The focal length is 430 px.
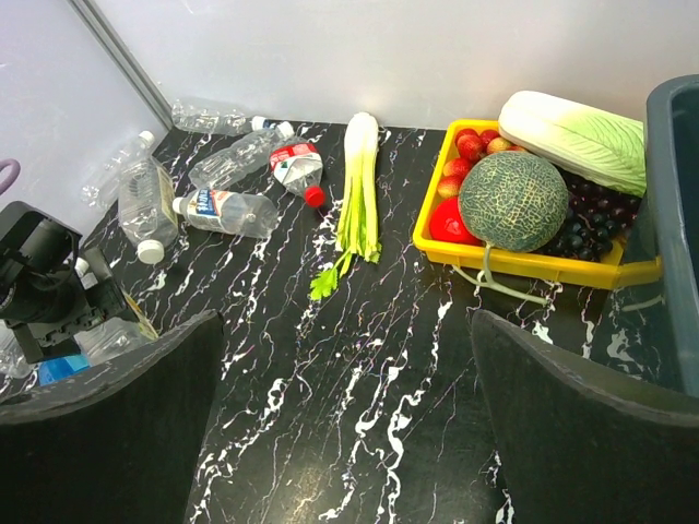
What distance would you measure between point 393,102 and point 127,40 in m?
0.560

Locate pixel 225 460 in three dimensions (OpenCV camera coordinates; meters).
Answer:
(-0.164, 0.247, 0.542)

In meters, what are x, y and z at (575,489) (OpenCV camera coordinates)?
(0.042, 0.042, 0.080)

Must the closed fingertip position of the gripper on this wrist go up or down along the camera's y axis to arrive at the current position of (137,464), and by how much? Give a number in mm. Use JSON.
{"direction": "down", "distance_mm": 22}

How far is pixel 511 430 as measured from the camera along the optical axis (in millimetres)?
111

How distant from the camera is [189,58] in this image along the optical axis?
831 millimetres

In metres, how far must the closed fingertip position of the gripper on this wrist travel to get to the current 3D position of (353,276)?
0.493

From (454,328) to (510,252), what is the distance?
4.73 inches

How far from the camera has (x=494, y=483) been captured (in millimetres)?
457

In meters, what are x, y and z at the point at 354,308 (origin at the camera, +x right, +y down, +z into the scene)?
(0.001, 0.059, 0.613)

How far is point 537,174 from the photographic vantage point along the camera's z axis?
0.450 metres

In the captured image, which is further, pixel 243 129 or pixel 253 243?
pixel 243 129

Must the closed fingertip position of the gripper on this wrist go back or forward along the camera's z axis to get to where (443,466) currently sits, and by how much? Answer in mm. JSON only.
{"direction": "forward", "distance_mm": 328}

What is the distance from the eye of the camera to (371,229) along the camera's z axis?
653 mm

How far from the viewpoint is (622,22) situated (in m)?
0.516

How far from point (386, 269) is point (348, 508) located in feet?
1.035

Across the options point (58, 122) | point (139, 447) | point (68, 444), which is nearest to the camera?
point (68, 444)

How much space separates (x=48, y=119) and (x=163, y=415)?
36.00 inches

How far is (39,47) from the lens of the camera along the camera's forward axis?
0.747m

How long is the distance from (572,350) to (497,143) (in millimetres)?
296

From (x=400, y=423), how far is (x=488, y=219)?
0.260m

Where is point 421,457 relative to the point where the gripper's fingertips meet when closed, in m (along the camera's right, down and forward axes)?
(0.079, 0.200, 0.339)

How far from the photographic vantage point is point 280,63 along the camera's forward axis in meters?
0.764

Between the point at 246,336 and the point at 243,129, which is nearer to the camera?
the point at 246,336

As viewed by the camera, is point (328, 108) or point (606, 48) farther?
point (328, 108)

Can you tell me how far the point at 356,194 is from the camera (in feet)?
2.282

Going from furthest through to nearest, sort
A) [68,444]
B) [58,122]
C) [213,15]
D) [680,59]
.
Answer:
[58,122]
[213,15]
[680,59]
[68,444]
